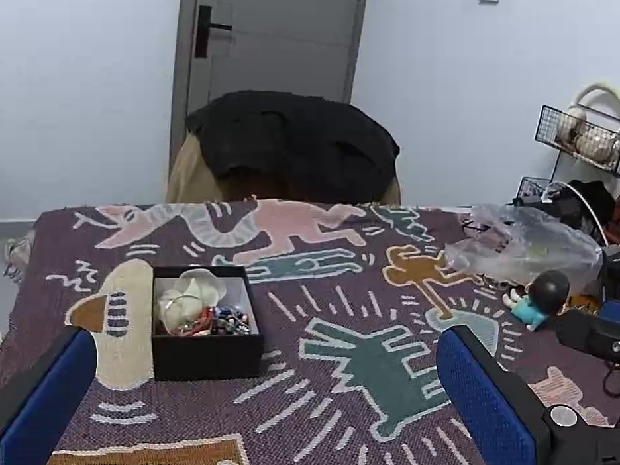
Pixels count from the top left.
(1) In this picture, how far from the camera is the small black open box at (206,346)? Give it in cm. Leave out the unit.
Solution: 34.8
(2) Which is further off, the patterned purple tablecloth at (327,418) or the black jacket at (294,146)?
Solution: black jacket
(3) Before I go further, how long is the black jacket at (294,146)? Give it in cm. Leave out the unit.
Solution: 48.3
